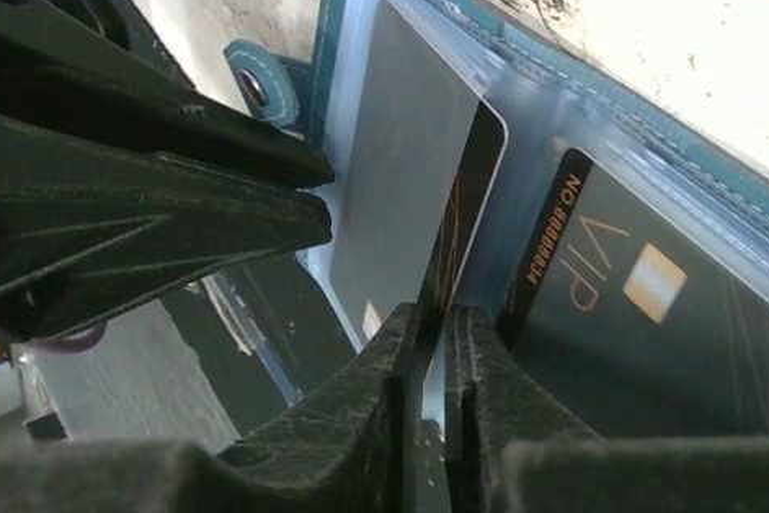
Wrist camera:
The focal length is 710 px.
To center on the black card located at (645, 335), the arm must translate right.
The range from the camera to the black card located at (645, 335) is 11.7 cm.
